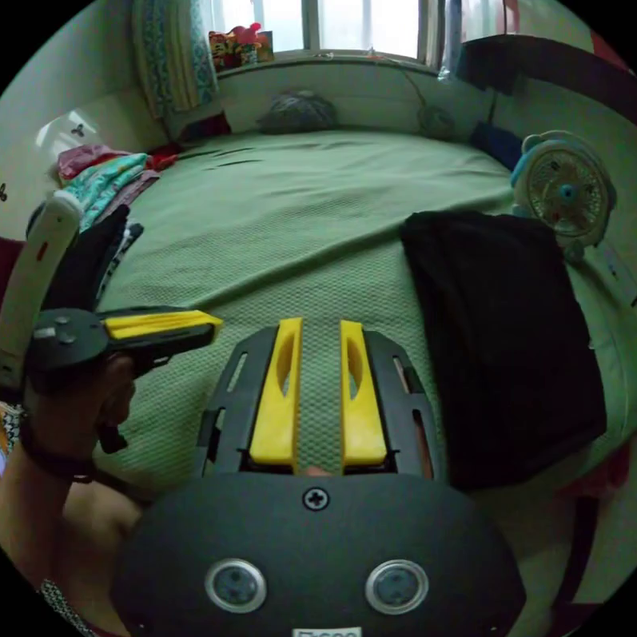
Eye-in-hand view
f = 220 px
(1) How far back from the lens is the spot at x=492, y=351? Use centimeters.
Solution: Looks like 20.4 centimeters.
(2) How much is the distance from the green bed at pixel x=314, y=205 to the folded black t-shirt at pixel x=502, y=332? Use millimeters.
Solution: The distance is about 460 millimeters.
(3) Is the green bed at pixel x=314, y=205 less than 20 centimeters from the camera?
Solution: no
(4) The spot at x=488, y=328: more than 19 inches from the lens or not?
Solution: no
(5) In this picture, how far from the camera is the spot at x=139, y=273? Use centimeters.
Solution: Estimated at 40.0 centimeters.
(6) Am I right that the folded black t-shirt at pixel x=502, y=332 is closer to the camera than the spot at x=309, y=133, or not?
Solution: yes
